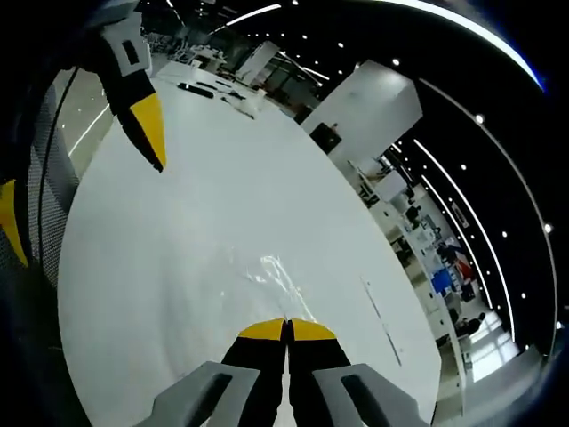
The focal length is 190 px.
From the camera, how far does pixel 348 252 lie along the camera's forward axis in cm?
50.2

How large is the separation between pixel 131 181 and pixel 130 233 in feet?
0.294

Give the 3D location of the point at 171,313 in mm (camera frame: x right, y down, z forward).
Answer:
(-116, 87, 151)

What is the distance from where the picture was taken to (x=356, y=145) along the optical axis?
7.538 feet

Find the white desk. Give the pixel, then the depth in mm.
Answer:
(204, 213), 261 mm

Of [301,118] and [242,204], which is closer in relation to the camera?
[242,204]

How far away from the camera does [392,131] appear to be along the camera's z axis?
2.287 metres

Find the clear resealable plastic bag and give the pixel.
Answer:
(271, 271)

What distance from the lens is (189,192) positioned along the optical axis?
0.263 metres

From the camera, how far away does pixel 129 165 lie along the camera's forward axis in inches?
7.97

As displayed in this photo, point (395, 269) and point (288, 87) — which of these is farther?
point (288, 87)

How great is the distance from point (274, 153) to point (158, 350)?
614 millimetres

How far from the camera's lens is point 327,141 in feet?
7.479

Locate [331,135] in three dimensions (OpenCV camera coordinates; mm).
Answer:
(614, -1234, 2252)

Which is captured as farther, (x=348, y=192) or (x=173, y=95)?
(x=348, y=192)

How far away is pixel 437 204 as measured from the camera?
402.3 centimetres

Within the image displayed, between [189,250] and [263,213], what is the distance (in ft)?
0.576

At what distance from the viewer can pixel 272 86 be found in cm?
438.9

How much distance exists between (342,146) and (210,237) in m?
2.555
